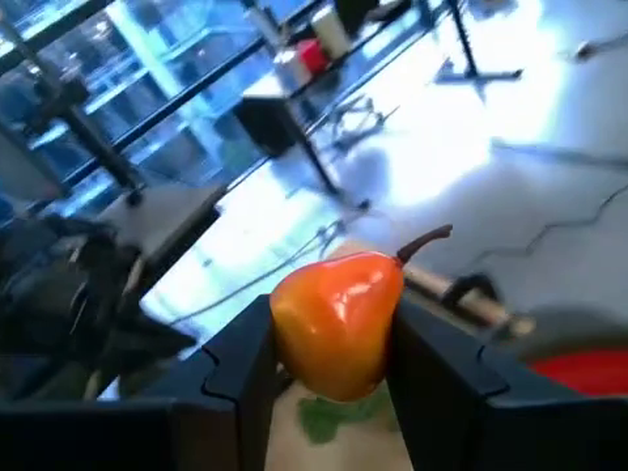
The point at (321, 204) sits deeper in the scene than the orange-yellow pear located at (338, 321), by 8.9 ft.
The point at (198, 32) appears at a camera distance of 12.2 ft.
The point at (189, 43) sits 12.2 ft from the camera.
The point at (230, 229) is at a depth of 10.6 ft.
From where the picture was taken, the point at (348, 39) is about 7.4 ft away.
